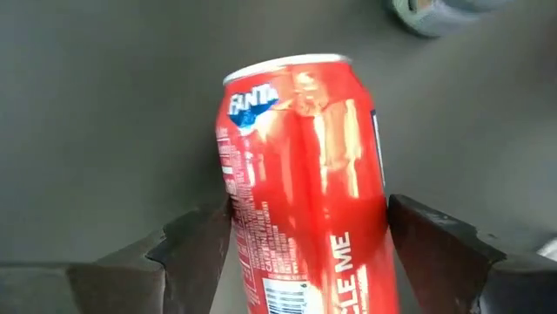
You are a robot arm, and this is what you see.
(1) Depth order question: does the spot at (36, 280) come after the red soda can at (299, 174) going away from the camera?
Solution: No
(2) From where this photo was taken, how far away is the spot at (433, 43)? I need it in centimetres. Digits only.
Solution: 17
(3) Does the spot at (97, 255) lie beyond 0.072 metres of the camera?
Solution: Yes
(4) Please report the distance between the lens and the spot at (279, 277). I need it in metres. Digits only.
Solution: 0.09
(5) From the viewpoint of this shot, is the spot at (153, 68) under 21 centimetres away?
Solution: Yes
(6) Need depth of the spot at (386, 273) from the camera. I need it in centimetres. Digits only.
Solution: 10
